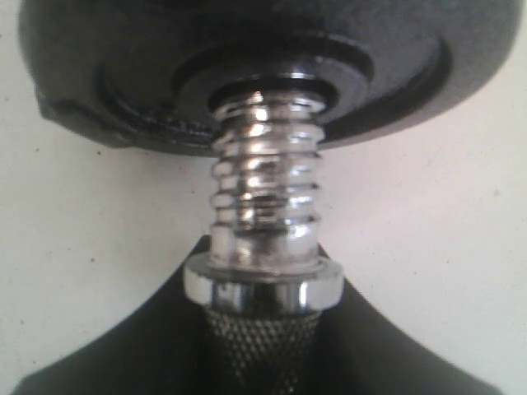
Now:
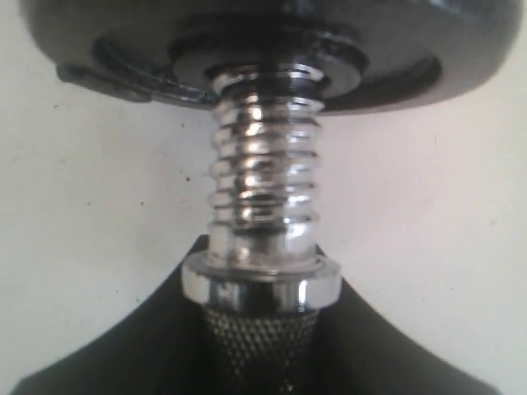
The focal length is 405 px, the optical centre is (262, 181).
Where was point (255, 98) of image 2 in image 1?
moved
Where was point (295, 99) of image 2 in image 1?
moved
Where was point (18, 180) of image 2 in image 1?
out of view
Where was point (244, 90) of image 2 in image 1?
moved
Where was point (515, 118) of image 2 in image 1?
out of view
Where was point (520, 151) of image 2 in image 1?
out of view
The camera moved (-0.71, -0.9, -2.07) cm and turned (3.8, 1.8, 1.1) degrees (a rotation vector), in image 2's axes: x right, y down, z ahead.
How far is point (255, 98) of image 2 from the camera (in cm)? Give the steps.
Same point in image 1: it moved, so can't triangulate
Depth ~ 7.7 cm
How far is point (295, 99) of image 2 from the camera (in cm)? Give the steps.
Same point in image 1: it moved, so can't triangulate
Depth ~ 7.7 cm
